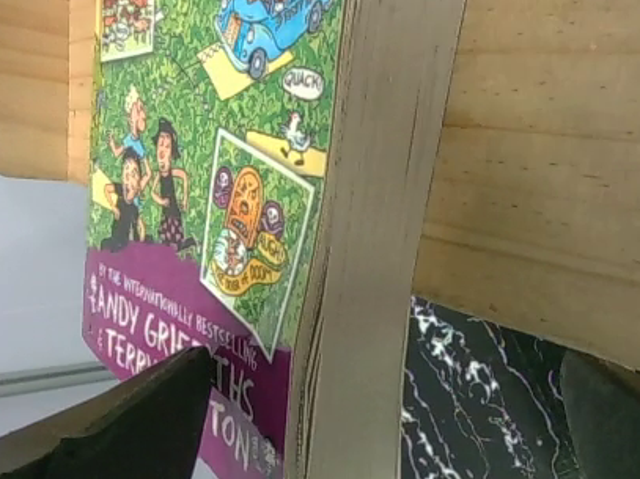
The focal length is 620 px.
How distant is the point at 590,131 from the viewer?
0.315 feet

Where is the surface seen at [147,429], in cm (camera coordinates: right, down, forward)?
(-3.1, 3.4, 11.2)

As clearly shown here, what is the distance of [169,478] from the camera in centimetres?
12.1

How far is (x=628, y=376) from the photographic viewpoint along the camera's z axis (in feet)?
0.351

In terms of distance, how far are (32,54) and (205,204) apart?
7.14 inches

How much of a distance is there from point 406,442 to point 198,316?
62.2 centimetres

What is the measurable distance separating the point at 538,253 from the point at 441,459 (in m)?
0.633

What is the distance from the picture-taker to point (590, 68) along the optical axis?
0.315 ft

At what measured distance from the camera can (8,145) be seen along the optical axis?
0.287 meters

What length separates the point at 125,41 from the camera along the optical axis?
0.185 m

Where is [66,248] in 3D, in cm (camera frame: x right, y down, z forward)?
(-29.2, 1.2, 75.1)

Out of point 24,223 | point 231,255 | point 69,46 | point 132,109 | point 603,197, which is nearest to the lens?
point 603,197

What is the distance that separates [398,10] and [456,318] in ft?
1.893

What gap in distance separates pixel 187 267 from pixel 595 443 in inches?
4.06

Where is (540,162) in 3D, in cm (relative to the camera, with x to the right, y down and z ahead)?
(3.8, -1.3, 10.3)

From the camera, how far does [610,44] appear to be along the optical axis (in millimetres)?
93

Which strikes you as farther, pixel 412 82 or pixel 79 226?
pixel 79 226

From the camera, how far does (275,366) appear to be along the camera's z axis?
0.127 metres

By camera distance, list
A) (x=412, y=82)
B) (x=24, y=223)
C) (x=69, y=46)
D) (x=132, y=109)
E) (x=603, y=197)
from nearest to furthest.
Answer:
(x=603, y=197)
(x=412, y=82)
(x=132, y=109)
(x=69, y=46)
(x=24, y=223)

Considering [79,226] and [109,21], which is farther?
[79,226]

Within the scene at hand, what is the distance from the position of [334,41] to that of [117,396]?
2.88 inches

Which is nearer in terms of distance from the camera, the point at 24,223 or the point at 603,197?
the point at 603,197

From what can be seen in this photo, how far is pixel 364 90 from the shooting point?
0.373ft
